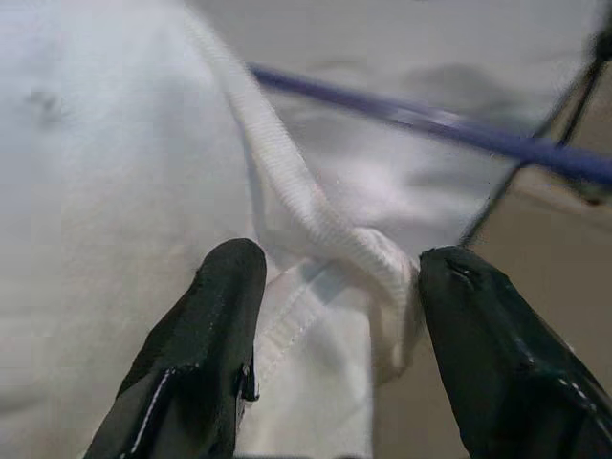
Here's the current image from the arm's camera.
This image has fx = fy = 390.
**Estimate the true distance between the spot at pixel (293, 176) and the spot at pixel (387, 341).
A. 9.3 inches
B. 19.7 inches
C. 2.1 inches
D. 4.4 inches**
C. 2.1 inches

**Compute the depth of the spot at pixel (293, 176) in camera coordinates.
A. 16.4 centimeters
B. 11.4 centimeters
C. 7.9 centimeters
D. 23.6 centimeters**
B. 11.4 centimeters

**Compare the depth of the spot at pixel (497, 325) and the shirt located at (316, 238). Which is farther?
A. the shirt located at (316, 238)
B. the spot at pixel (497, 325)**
A. the shirt located at (316, 238)

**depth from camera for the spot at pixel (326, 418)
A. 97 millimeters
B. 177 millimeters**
A. 97 millimeters

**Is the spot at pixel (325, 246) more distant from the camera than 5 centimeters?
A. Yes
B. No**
A. Yes

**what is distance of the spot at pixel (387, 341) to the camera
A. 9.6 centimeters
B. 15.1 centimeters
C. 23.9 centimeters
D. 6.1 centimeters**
A. 9.6 centimeters

